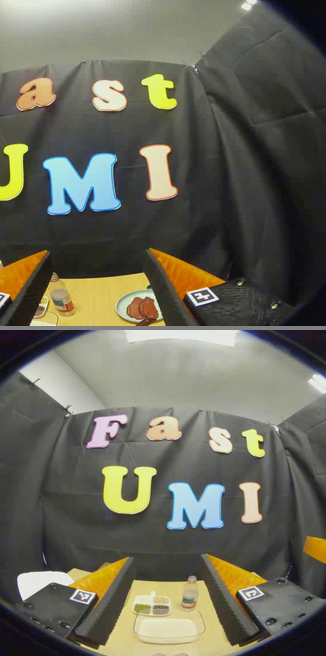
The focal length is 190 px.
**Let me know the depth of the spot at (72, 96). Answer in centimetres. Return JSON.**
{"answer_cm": 83.9}

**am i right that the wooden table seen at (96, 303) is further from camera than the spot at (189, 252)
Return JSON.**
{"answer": false}

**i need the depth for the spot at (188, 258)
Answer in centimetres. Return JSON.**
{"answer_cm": 85.5}

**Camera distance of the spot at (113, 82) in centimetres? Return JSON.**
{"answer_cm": 94.6}

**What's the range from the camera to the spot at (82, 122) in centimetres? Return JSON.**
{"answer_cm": 83.1}

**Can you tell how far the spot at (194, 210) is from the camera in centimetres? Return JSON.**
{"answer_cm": 92.6}

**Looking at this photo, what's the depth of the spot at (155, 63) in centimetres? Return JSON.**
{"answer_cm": 110.9}

